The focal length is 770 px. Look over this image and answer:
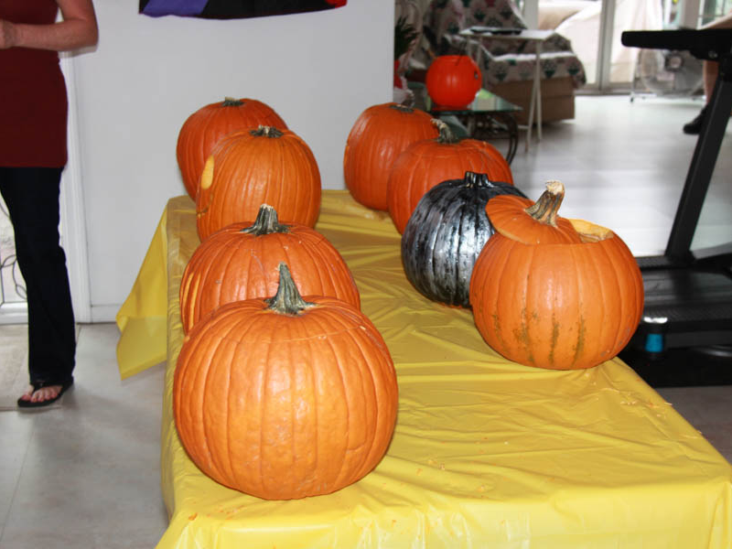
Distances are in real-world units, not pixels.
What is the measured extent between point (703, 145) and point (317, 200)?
1.93 m

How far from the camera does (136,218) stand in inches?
124

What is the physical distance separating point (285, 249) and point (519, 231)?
403 millimetres

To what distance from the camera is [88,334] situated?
3184mm

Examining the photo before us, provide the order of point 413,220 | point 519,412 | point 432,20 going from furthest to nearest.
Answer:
point 432,20
point 413,220
point 519,412

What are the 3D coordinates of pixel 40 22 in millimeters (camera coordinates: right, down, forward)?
(-942, -730, 2262)

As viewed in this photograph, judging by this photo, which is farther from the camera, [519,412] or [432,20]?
[432,20]

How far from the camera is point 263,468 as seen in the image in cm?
97

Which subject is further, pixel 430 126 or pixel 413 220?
pixel 430 126

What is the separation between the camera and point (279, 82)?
305cm

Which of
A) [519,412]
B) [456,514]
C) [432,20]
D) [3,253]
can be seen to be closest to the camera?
[456,514]

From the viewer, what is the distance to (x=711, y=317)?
8.73ft

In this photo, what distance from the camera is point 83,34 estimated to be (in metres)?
2.27

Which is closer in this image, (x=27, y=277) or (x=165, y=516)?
(x=165, y=516)

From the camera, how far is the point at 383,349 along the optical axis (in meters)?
1.07

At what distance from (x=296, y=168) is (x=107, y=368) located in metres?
1.44

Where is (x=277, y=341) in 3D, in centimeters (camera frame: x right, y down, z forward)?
(-11, 9, 98)

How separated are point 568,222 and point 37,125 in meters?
1.62

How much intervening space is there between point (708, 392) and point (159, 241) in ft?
6.54

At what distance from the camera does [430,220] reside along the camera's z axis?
1.58 metres

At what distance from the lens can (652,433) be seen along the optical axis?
44.8 inches

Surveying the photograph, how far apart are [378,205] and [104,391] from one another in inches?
47.5

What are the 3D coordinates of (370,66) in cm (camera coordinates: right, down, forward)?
(2, -82, 304)
